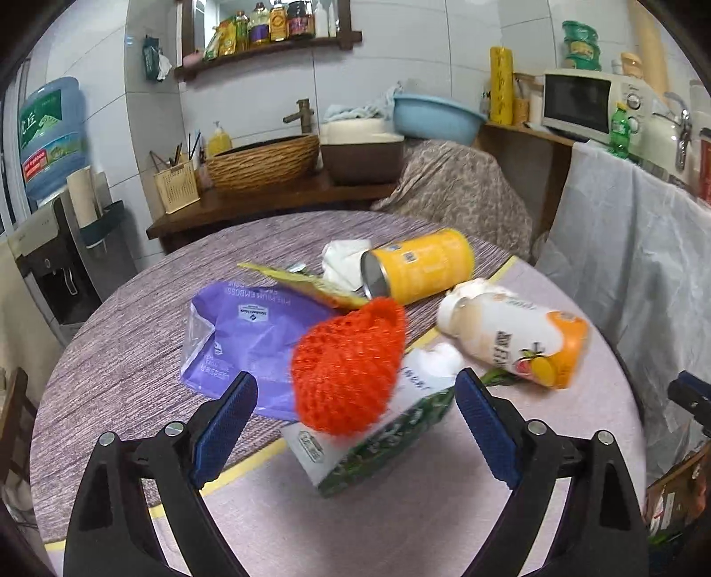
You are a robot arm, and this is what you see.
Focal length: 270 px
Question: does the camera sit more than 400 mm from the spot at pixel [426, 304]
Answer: Nope.

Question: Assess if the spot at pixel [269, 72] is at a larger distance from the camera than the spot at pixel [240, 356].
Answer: Yep.

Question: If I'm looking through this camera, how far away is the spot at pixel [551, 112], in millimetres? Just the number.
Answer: 599

